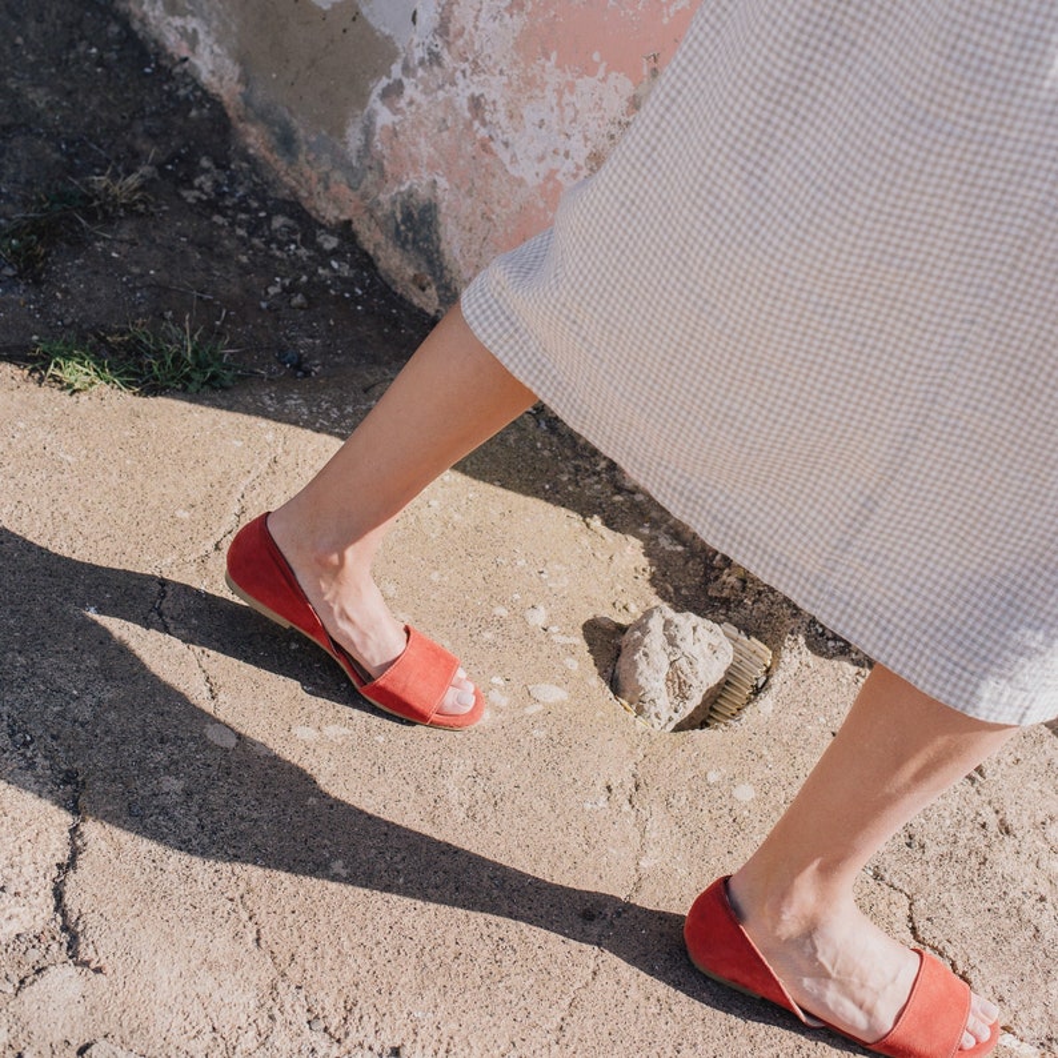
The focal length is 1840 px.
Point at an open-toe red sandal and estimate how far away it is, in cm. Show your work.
Position in the image: (296, 612)
Opposite edges: (229, 550), (469, 724)
Size in the image = √((469 - 229)² + (724 - 550)²) = 296 px
Actual size ≈ 23.9 cm
Depth = focal length × actual size / size in the image = 1840 × 23.9 / 296 = 148.6 cm
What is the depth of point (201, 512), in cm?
163.3
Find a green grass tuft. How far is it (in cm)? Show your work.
Position in the image: (136, 360)
Opposite edges: (35, 360), (235, 368)
Size in the image = √((235 - 35)² + (368 - 360)²) = 200 px
Actual size ≈ 19.3 cm
Depth = focal length × actual size / size in the image = 1840 × 19.3 / 200 = 177.6 cm
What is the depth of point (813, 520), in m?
1.221
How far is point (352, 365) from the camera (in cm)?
189.0
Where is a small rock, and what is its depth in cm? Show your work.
Position in the image: (672, 666)
Opposite edges: (646, 722), (696, 614)
Size in the image = √((696 - 646)² + (722 - 614)²) = 119 px
Actual size ≈ 10.5 cm
Depth = focal length × actual size / size in the image = 1840 × 10.5 / 119 = 162.4 cm
